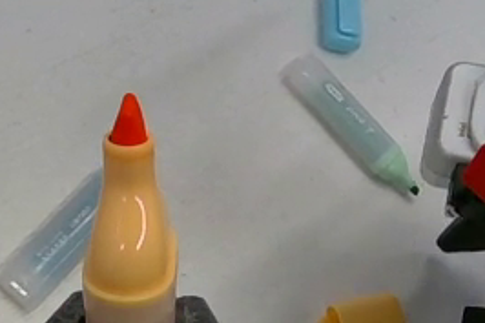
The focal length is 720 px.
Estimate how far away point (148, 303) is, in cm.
10.5
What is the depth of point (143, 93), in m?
0.392
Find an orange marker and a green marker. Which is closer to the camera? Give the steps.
Orange marker: at (132, 260), depth ≈ 10.2 cm
Green marker: at (310, 79), depth ≈ 41.2 cm
Comparison: 10.2 < 41.2
Answer: orange marker
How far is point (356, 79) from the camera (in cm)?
43.7
